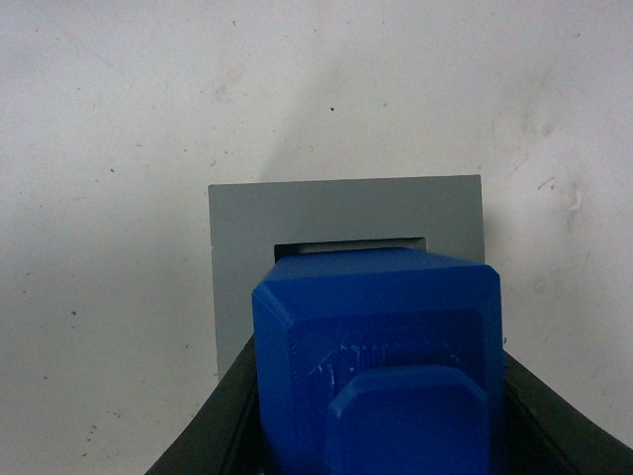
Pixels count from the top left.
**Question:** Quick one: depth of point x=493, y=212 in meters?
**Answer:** Approximately 0.215 m.

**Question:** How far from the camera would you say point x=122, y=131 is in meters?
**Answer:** Approximately 0.202 m.

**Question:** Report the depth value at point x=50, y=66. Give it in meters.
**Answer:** Approximately 0.200 m.

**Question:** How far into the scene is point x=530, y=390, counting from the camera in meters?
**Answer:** Approximately 0.073 m.

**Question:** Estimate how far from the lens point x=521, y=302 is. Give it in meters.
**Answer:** Approximately 0.216 m.

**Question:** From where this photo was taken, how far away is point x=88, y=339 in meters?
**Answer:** Approximately 0.198 m.

